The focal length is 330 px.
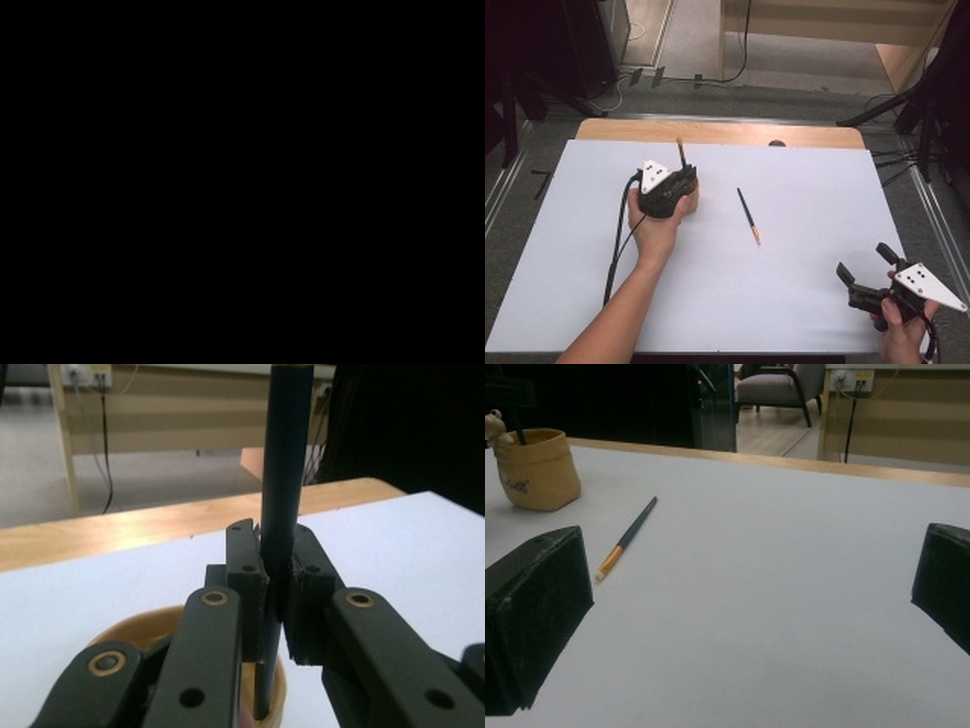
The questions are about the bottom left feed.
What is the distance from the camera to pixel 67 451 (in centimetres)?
131.5

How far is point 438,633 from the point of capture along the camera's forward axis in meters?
0.261

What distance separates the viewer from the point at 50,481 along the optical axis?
182.5cm

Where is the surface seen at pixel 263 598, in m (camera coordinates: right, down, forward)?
(0.005, 0.013, 0.081)

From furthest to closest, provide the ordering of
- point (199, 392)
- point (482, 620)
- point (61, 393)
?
1. point (199, 392)
2. point (61, 393)
3. point (482, 620)

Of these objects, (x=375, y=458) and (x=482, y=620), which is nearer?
(x=482, y=620)

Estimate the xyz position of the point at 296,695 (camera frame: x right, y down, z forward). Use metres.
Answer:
(0.032, 0.090, 0.200)

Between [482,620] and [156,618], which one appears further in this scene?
[482,620]

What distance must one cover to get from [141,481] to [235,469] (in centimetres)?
66.2

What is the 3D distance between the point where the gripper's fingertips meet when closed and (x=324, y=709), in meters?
0.132

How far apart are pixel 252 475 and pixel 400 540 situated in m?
1.924

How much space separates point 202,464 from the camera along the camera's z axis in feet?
7.460

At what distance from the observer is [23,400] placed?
3.059m

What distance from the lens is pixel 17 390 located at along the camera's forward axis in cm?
336.0

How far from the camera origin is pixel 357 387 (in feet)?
4.258

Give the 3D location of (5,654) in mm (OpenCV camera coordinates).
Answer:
(-143, 65, 192)

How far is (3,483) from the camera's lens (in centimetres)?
174.4

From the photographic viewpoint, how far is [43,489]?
1.739 meters

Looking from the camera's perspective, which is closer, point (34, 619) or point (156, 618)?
point (156, 618)

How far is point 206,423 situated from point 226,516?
1251mm

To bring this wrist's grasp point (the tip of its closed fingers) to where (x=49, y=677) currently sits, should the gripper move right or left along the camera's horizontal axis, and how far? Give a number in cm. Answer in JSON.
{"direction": "left", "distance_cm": 11.8}

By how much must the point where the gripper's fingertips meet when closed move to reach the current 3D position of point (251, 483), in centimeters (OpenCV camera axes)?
(4.5, -40.7, 201.2)

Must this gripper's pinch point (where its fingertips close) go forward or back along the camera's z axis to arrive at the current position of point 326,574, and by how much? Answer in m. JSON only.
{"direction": "back", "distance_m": 0.031}

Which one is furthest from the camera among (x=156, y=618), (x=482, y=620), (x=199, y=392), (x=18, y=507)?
(x=18, y=507)

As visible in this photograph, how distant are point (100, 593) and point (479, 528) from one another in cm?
45.2

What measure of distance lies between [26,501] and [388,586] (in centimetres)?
182.2

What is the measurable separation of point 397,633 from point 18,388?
4423 millimetres
